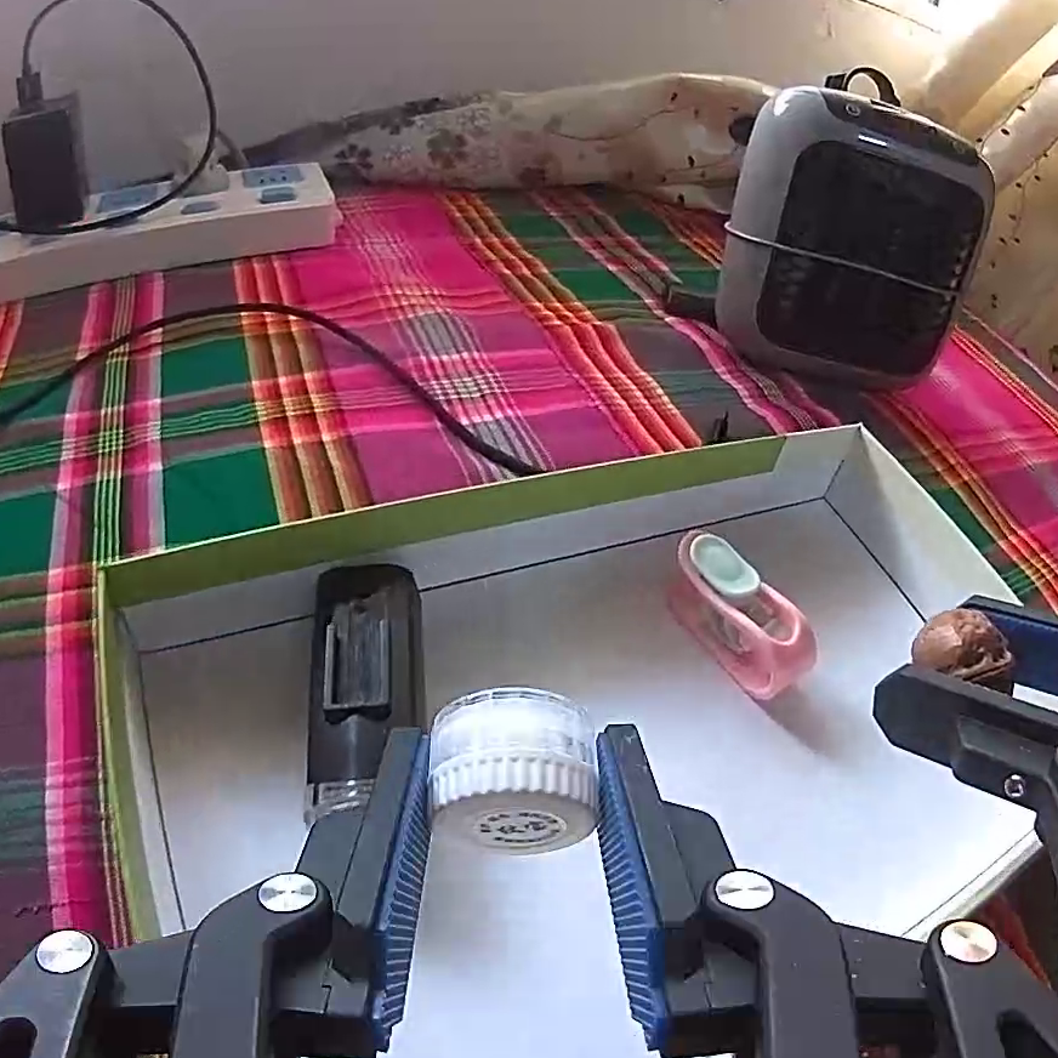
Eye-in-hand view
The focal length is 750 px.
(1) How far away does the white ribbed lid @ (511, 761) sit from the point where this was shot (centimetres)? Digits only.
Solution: 11
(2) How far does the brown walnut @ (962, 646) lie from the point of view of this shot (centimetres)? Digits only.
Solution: 14
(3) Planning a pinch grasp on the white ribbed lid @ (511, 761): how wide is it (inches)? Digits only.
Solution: 1
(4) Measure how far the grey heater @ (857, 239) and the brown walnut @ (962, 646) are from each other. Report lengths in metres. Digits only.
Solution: 0.21
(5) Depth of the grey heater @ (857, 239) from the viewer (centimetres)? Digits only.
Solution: 27
